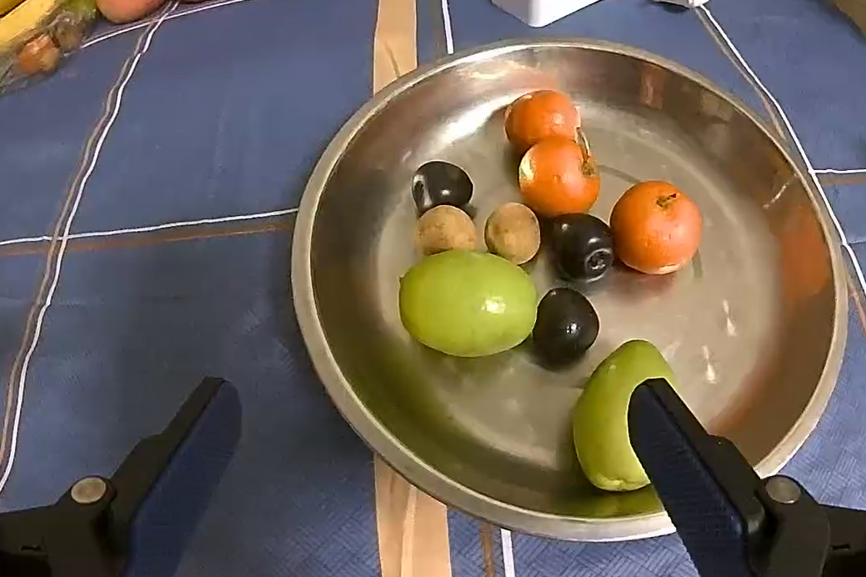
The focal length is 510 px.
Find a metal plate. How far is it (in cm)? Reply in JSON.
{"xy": [750, 323], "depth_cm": 19.0}
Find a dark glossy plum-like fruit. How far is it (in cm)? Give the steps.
Position in the image: (565, 330)
Edge pixels: (558, 365), (574, 289)
Span in pixels = √((574 - 558)² + (365 - 289)²) = 78 px
True span ≈ 2.9 cm
Distance = focal length · true span / span in pixels = 510 · 2.9 / 78 = 19.0 cm
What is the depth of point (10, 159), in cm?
29.6
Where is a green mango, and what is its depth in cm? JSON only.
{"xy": [611, 465], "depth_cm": 14.4}
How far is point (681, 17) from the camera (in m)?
0.316
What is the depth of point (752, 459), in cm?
13.7
